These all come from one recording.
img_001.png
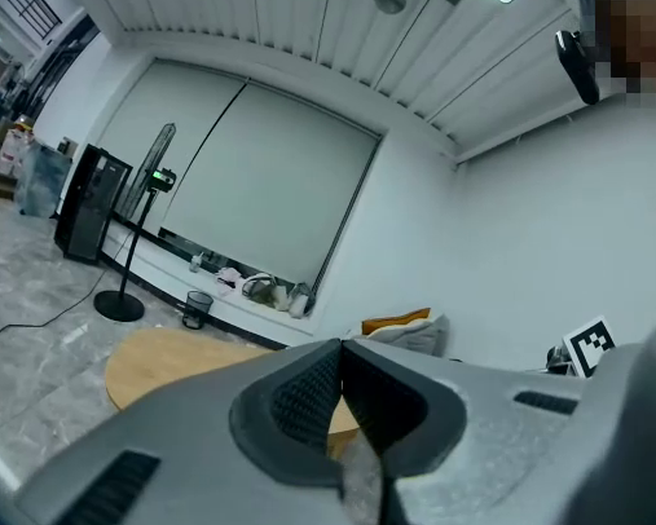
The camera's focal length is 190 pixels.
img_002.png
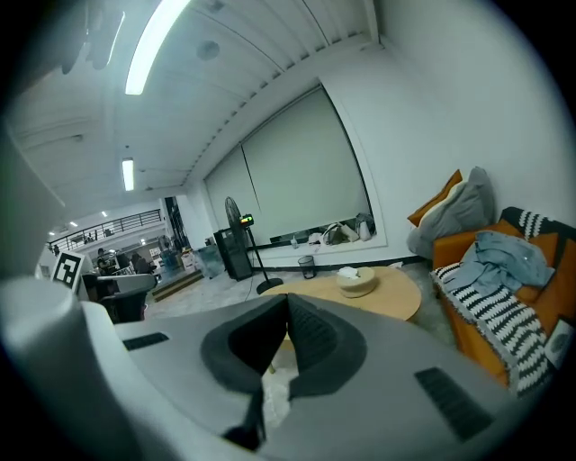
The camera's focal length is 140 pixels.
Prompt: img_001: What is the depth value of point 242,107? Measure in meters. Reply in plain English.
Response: Its depth is about 1.68 m.

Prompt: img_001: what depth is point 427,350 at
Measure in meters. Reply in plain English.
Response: The depth is 1.22 m.

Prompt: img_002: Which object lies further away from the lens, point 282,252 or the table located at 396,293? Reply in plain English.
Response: That would be point 282,252.

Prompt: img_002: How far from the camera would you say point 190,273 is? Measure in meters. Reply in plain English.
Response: I'd estimate 3.23 m.

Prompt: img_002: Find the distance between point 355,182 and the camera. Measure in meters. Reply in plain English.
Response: I'd estimate 1.58 m.

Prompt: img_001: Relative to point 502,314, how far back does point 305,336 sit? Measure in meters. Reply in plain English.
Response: Estimated 0.71 m.

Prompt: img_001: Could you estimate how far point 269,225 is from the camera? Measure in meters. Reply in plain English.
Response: About 1.87 m from the camera.

